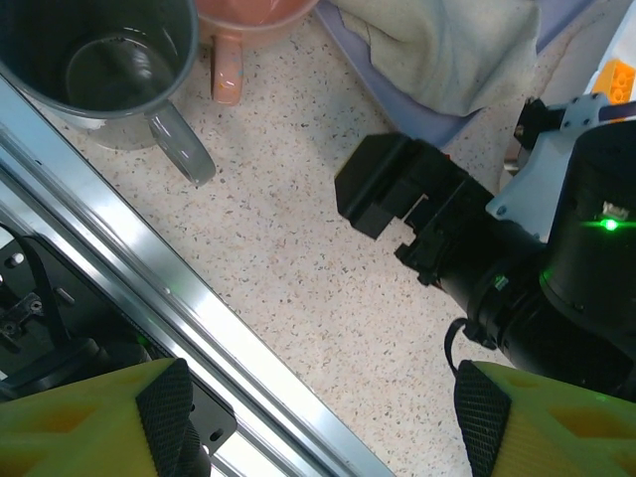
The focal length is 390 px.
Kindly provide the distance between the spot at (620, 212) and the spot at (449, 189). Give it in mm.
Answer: 102 millimetres.
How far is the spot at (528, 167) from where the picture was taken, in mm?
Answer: 214 millimetres.
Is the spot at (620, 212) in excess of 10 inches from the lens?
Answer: Nope.
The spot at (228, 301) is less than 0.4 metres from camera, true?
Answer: Yep.
